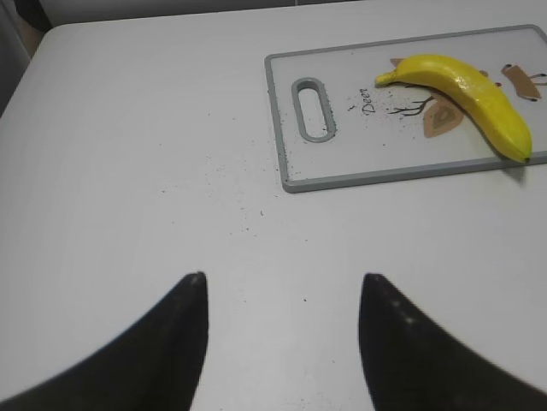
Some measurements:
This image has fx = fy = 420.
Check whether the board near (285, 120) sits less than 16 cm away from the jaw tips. no
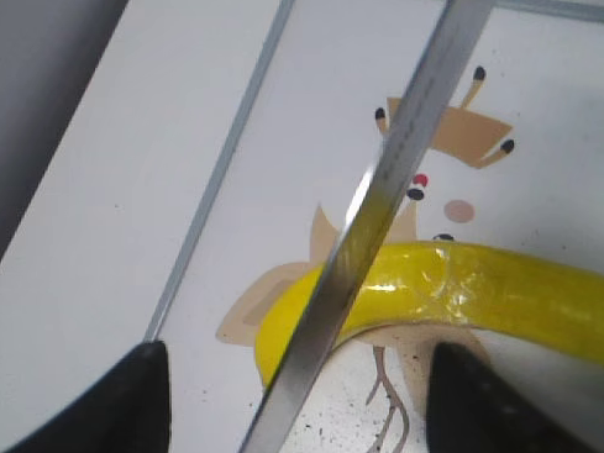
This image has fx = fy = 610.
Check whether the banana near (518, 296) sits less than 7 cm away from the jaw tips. no
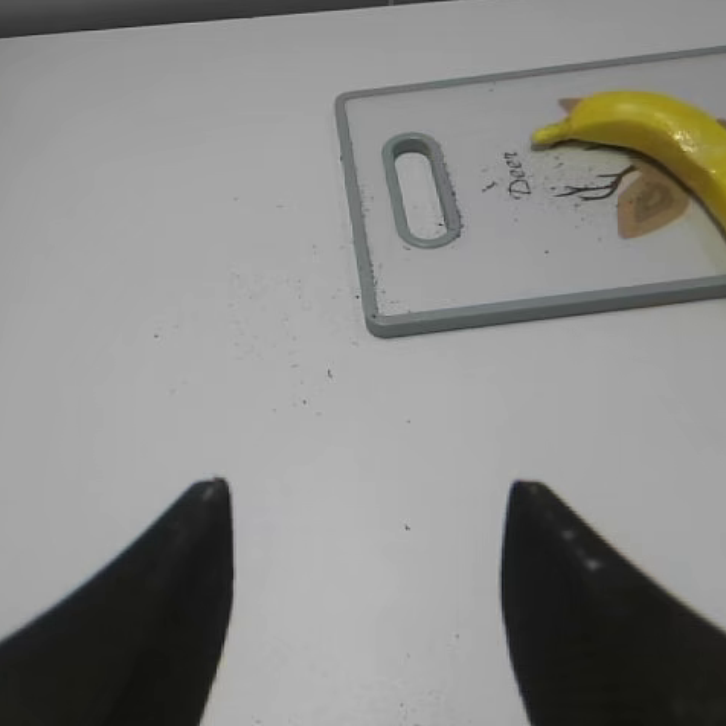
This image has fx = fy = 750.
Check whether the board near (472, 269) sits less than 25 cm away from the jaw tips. no
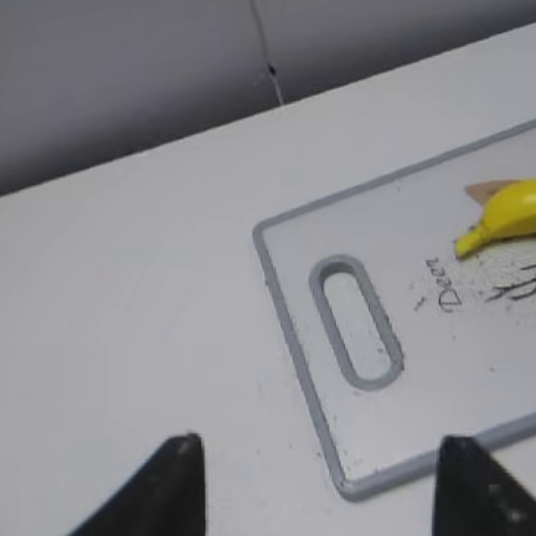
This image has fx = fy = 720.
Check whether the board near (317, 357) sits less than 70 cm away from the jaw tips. yes
